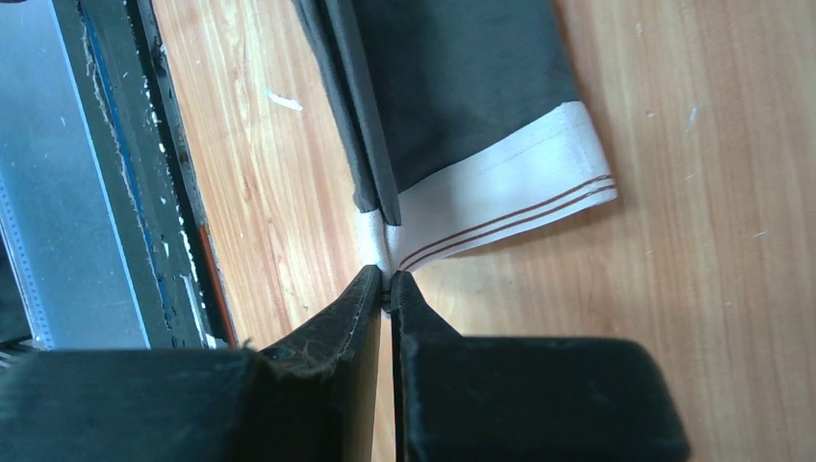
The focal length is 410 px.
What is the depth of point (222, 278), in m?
0.306
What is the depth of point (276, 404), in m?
0.038
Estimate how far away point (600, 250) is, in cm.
15.3
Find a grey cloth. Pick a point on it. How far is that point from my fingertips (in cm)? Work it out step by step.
Where the fingertips would meet: pixel (387, 278), depth ~ 14.9 cm
Grey cloth: pixel (446, 71), depth ~ 16.9 cm
Forward = object depth - fingertip depth = 16.9 - 14.9 = 2.0 cm
Right of the fingertips ~ 2.3 cm
Down from the fingertips ~ -8.2 cm
Distance = sqrt(forward**2 + right**2 + down**2) = sqrt(2.0**2 + 2.3**2 + (-8.2)**2) = 8.7 cm
